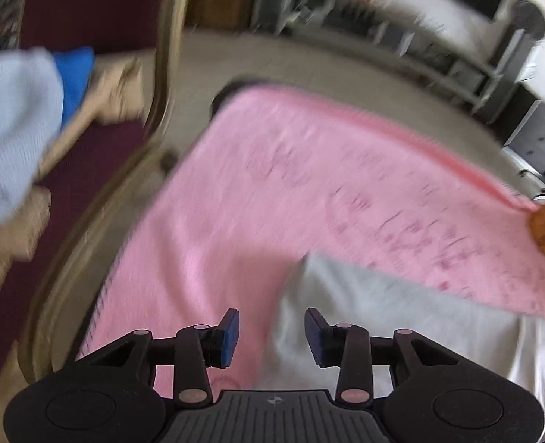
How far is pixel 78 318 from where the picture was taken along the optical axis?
0.541 ft

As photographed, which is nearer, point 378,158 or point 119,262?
point 119,262

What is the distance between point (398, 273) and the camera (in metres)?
0.229

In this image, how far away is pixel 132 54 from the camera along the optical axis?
0.253m

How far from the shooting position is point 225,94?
39.6cm

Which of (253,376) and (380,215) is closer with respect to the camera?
(253,376)

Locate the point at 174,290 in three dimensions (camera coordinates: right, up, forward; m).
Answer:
(-0.072, -0.049, 0.189)

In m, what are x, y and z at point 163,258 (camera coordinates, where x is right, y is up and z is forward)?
(-0.084, -0.028, 0.203)

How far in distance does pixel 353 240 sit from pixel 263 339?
12.1 centimetres

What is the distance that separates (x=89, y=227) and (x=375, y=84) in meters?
1.741

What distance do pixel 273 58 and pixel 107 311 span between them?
5.304 ft

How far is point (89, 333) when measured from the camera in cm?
15.6

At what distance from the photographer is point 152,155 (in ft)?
0.866

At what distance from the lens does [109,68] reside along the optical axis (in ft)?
0.652

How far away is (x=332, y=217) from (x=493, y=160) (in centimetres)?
180.6

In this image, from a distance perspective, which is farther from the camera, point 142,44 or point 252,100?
point 252,100

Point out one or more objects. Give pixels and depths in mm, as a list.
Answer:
- pink cloth [273,209]: 250 mm
- grey garment [392,321]: 196 mm

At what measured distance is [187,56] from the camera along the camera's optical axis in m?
1.286
